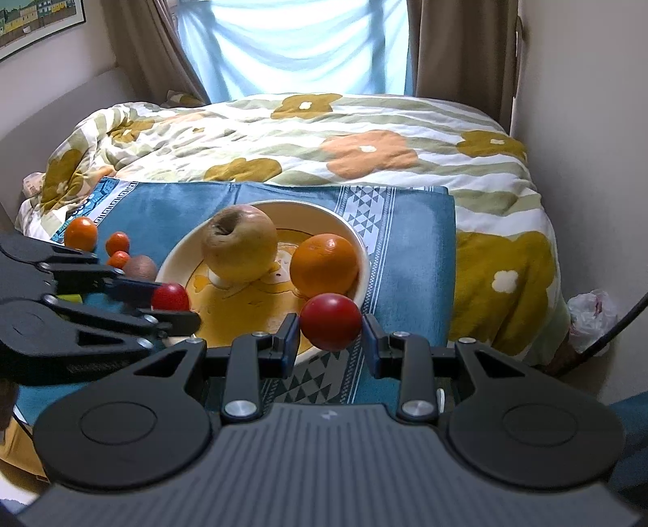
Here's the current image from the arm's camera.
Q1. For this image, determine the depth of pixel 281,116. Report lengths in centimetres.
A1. 113.2 centimetres.

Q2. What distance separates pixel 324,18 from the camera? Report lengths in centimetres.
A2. 121.5 centimetres.

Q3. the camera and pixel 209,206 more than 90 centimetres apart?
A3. No.

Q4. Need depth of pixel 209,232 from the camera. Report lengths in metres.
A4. 0.260 metres.

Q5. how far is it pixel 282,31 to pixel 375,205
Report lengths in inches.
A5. 58.0 inches.

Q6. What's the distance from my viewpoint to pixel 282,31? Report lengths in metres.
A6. 1.294 metres.

